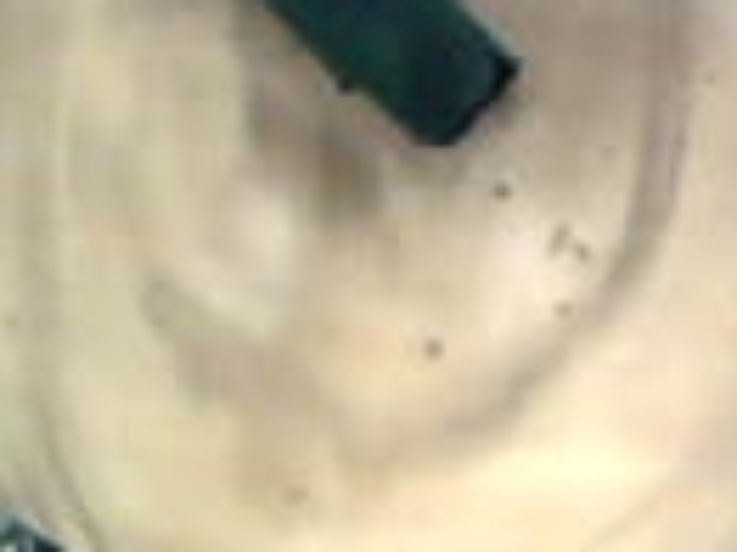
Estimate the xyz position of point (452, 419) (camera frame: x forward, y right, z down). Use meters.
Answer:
(0.158, 0.030, 0.056)

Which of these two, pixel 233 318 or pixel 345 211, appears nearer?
pixel 345 211

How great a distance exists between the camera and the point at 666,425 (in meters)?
0.135

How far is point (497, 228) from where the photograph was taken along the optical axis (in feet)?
0.433

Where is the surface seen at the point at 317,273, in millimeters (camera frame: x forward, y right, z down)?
(154, -18, -1)

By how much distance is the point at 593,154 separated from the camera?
117 mm

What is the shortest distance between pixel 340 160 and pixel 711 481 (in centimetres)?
21.0

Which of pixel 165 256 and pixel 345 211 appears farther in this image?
pixel 165 256

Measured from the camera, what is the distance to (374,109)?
133 millimetres

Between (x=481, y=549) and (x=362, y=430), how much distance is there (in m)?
0.086

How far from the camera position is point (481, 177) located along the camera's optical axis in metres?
0.129

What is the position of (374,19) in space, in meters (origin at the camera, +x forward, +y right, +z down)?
(0.103, -0.003, -0.066)

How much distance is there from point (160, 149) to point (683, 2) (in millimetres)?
188

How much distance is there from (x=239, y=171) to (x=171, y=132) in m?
0.033

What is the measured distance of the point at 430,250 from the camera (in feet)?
0.461

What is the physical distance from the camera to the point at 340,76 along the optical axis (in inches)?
4.55

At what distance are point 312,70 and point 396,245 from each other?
6.3 centimetres

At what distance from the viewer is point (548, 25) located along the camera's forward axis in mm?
110

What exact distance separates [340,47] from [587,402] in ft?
0.479

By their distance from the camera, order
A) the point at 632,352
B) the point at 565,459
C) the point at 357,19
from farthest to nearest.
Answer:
the point at 565,459
the point at 632,352
the point at 357,19

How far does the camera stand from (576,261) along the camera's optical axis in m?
0.128

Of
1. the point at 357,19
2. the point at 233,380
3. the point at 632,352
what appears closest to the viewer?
the point at 357,19

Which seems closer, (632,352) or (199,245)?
(632,352)
